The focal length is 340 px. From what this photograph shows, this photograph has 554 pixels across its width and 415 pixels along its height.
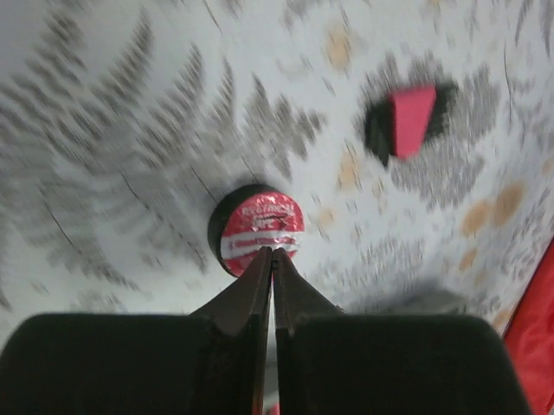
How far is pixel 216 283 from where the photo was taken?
159 millimetres

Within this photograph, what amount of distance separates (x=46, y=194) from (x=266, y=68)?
0.09 metres

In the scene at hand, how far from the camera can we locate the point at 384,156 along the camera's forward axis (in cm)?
17.7

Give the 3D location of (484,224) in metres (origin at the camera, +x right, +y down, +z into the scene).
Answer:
(0.162, 0.010, 0.262)

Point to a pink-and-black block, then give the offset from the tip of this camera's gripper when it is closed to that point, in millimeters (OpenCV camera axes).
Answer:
(409, 117), offset (69, -66, 19)

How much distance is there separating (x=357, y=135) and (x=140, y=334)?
15.2cm

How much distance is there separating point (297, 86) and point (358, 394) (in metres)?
0.13

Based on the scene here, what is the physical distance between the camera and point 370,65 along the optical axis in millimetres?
155

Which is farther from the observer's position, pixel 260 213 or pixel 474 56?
pixel 474 56

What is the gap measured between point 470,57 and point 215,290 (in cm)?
18.5

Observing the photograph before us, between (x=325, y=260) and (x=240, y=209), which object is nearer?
(x=240, y=209)

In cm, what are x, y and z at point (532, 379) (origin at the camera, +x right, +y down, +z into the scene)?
(29.3, 19.3, 38.4)

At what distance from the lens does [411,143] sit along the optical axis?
6.99 inches

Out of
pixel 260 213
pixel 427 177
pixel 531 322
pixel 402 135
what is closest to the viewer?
pixel 260 213

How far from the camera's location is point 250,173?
0.478 feet

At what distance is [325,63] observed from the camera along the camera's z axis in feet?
0.47

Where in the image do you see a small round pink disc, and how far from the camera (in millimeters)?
[257, 226], 143 millimeters

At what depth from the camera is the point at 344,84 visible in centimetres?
15.2

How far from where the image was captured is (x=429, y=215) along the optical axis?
22.2cm
